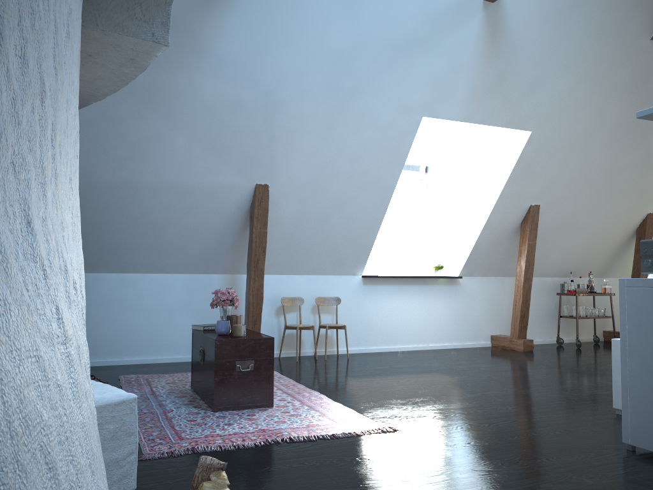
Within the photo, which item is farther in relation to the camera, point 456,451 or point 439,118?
point 439,118

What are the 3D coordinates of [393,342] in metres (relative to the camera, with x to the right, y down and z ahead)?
(0.84, 1.24, 7.15)

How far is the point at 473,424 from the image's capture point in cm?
355

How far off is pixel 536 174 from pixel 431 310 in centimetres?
214

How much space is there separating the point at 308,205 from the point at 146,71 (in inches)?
85.0

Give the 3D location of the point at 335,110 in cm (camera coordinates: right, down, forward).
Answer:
(9, -131, 550)

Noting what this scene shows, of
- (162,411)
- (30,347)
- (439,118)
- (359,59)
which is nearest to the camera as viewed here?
(30,347)

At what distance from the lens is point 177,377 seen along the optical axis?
5143 mm

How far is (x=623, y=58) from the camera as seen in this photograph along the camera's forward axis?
614 cm

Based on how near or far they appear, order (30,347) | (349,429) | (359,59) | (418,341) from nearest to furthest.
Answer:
(30,347)
(349,429)
(359,59)
(418,341)

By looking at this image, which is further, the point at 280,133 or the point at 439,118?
the point at 439,118

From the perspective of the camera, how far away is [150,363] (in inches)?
236

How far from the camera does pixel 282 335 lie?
6.42 m

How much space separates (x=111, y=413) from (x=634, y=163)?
25.0 feet

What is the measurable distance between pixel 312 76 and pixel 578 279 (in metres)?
5.44

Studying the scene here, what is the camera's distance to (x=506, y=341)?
7.45m

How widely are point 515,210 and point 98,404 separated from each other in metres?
6.65

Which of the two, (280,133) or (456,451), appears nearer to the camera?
(456,451)

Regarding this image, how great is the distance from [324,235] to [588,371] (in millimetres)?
3080

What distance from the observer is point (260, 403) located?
396cm

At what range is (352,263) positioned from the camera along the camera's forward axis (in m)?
6.86

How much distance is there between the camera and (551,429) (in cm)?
346

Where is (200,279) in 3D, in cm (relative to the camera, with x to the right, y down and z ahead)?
(-139, 38, 626)
